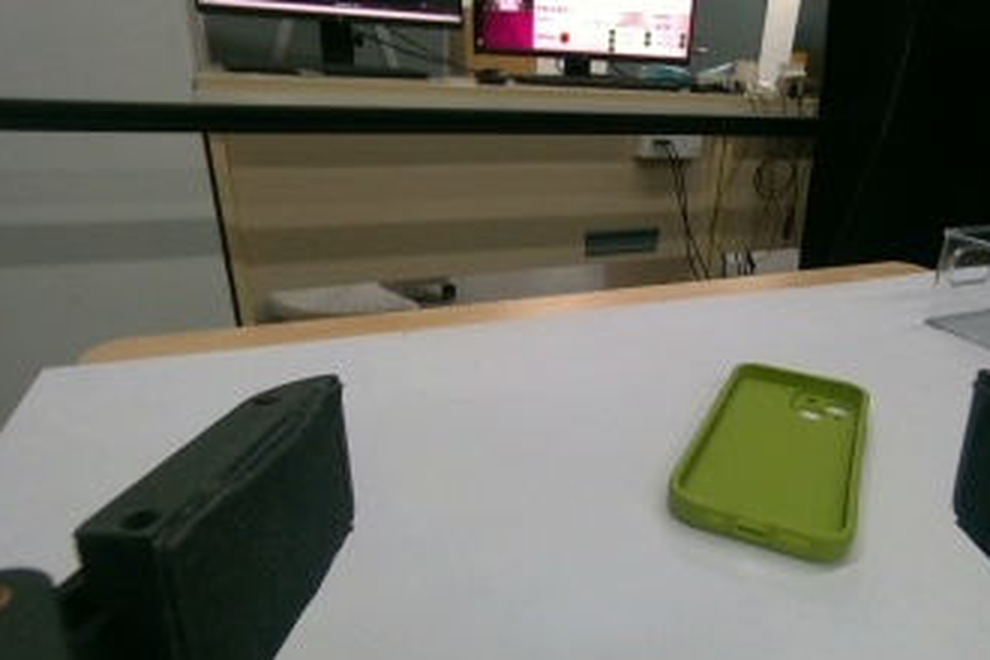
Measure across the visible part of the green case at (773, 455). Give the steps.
Real size ≈ 7.5 cm
Edge pixels: (697, 433), (855, 479)
Size in the image = √((855 − 697)² + (479 − 433)²) = 165 px
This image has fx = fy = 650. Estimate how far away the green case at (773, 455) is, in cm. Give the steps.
Depth = focal length × real size / size in the image = 650 × 7.5 / 165 = 29.5 cm
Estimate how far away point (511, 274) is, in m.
1.60
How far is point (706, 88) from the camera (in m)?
1.79
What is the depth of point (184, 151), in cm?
119.4
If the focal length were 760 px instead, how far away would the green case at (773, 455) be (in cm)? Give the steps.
Depth = focal length × real size / size in the image = 760 × 7.5 / 165 = 34.5 cm
